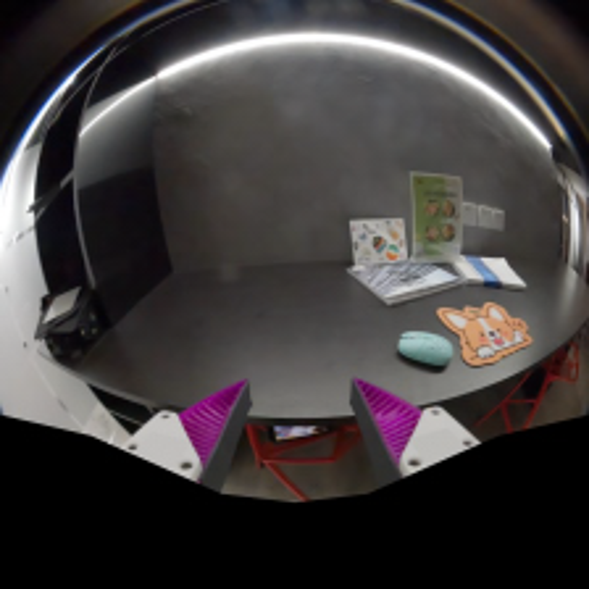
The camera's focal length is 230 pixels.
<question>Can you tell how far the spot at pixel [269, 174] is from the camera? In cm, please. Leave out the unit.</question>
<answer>69.5</answer>
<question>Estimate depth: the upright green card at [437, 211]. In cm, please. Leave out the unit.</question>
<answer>62.9</answer>
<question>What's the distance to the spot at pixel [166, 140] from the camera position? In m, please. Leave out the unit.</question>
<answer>0.628</answer>
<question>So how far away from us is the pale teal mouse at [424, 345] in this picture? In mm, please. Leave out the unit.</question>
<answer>328</answer>
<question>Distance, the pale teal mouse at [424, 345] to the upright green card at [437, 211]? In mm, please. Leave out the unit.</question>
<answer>542</answer>
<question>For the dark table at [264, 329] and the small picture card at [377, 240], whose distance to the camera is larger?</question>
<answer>small picture card</answer>
